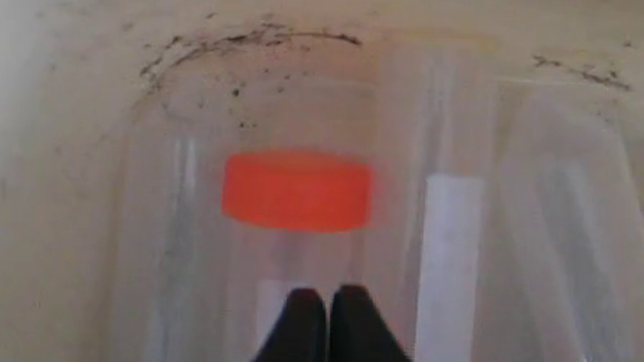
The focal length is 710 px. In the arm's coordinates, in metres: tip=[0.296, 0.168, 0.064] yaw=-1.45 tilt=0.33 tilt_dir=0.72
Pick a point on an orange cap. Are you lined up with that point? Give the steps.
Orange cap: at (300, 191)
Where the gripper would land: (370, 260)
Gap right in the image ≈ -0.013 m
Gap up in the image ≈ 0.021 m
Image right, in the arm's axes = (cos(yaw), sin(yaw)) = (cos(-1.45), sin(-1.45)) = (0.121, -0.993)
Image up, in the arm's axes = (-sin(yaw), cos(yaw)) = (0.993, 0.121)
Move = gap right × image right + gap up × image up = -0.013 × (0.121, -0.993) + 0.021 × (0.993, 0.121) = (0.019, 0.015) m
New position = tip + move = (0.296, 0.168) + (0.019, 0.015) = (0.315, 0.183) m
Length of the move = √(0.019² + 0.015²) = 0.024 m
Lined up (within 0.02 m)? 0.024 ≥ 0.02, so no
